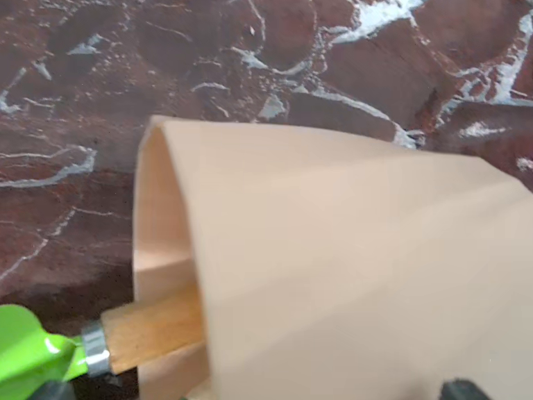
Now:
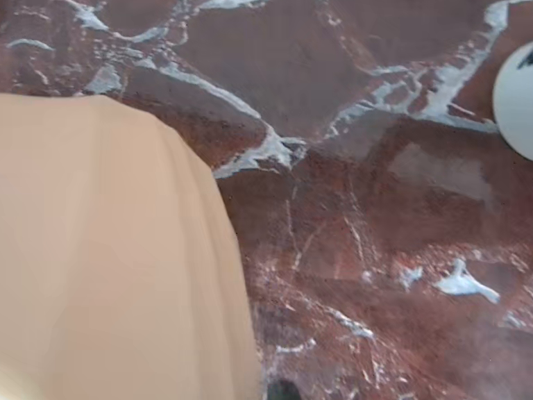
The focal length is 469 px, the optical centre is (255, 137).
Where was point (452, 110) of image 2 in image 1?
[513, 94]
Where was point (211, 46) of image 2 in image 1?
[345, 70]
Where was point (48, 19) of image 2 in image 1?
[221, 65]
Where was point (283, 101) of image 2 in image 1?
[402, 104]
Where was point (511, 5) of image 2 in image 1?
out of view
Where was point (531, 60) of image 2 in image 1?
out of view
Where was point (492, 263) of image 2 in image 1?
out of view
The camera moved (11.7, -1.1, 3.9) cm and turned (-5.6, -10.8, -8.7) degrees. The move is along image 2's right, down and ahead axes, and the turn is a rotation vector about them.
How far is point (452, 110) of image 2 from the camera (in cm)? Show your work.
Same point in image 1: (513, 94)
Lens distortion: small
With the camera's turn undone = (513, 94) rotated by (5.6, 10.8, 8.7) degrees = (655, 91)
Shift in x = 655 - 452 = 203 px
Pixels from centre = 655 - 255 = 400 px
Depth = (focal length · move right - pixels from centre · move ahead) / shift = (469 · 11.7 - 400 · 3.9) / 203 = (5487.3 - 1560) / 203 = 3927.3 / 203 = 19.3 cm
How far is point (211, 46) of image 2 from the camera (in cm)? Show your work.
Same point in image 1: (345, 70)
Lens distortion: small, but non-square pixels can throw off triangulation
Estimated depth ≈ 19.2 cm
